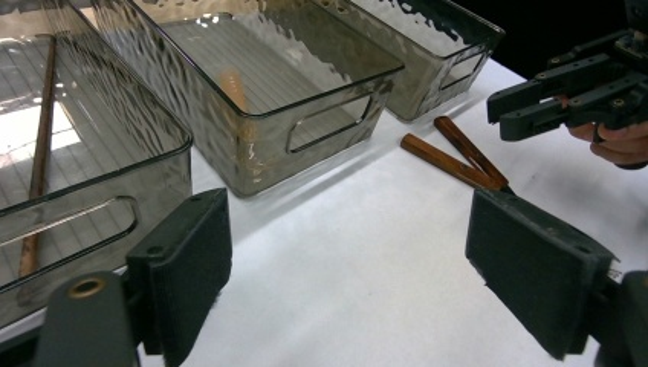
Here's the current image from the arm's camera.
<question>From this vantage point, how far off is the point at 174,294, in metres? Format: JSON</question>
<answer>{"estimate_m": 0.065}</answer>
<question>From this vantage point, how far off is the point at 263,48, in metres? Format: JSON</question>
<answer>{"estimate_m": 0.378}</answer>
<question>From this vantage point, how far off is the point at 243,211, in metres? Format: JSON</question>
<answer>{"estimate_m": 0.233}</answer>
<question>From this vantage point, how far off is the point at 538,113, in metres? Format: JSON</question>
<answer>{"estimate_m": 0.238}</answer>
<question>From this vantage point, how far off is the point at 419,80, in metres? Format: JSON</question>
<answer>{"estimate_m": 0.313}</answer>
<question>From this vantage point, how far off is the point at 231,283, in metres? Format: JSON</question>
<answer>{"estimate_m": 0.198}</answer>
